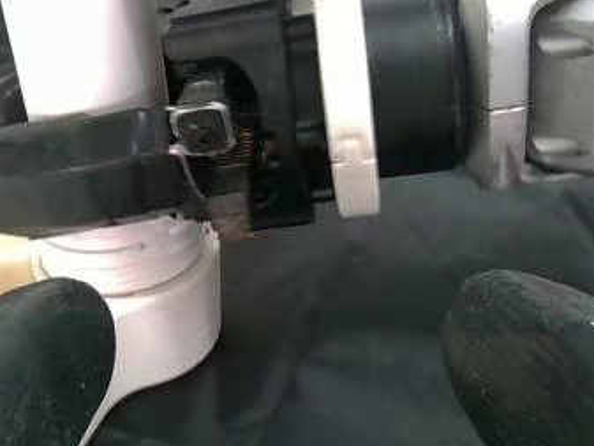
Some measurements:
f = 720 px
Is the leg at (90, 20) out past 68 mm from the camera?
Yes
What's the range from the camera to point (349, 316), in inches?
9.2
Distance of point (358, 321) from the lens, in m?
0.231
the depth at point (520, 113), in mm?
156
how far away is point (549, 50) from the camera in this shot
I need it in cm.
15.1
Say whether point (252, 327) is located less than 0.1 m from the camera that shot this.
No
